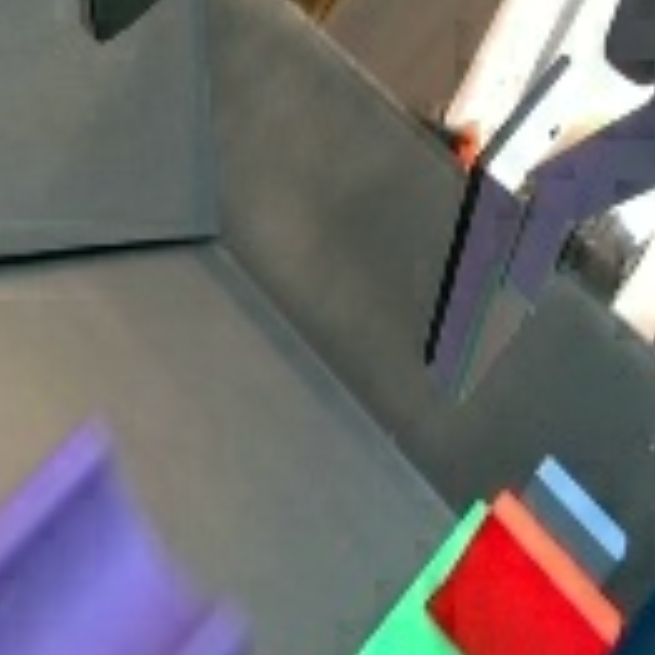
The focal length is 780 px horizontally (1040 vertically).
Operator: Could you figure out which of the spot at (x=222, y=232) and the spot at (x=297, y=542) is farther away?
Robot: the spot at (x=222, y=232)
Operator: I'm trying to figure out if the spot at (x=267, y=557) or the spot at (x=47, y=612) is closer to the camera. Which?
Robot: the spot at (x=47, y=612)
Operator: How far does the spot at (x=432, y=152) lie from the point of view of this shot, in cm?
Robot: 57.9 centimetres
Operator: Please estimate how far the spot at (x=432, y=152) lies from the spot at (x=297, y=542). Give it in cm.
Robot: 25.1 centimetres
Operator: Looking at this photo, is the spot at (x=37, y=327) or the spot at (x=137, y=267) farther from where the picture was taken?
Robot: the spot at (x=137, y=267)
